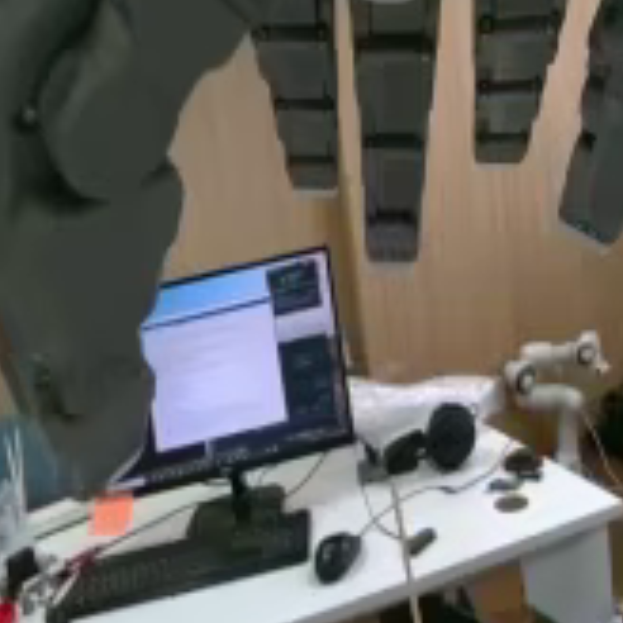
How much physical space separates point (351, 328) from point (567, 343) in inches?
46.76

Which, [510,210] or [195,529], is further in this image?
[510,210]

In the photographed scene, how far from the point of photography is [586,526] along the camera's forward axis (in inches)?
30.94

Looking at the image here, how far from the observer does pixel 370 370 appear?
8.427ft

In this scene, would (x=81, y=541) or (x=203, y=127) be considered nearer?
(x=81, y=541)

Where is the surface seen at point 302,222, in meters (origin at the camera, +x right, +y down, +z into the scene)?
(-0.044, -0.340, 2.689)

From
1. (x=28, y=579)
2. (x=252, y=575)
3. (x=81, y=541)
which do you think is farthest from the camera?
(x=81, y=541)

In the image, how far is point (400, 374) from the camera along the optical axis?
2.586 metres

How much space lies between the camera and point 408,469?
108.7 cm

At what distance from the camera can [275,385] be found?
108.8cm

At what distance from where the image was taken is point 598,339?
8.564 ft

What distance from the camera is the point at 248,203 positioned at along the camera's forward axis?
265.3 cm

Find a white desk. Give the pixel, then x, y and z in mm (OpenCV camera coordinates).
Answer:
[469,545], at (250, 279, 792)

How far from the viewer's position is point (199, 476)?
1.077m

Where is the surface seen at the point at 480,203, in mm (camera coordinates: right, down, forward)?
(874, -422, 2651)

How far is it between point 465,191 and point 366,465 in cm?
175.8

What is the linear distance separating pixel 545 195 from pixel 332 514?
2309 millimetres

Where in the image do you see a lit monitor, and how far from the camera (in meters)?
(222, 374), 1.093 meters

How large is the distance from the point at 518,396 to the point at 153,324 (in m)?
2.061

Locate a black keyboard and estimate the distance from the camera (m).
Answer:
[188,567], 0.917 m
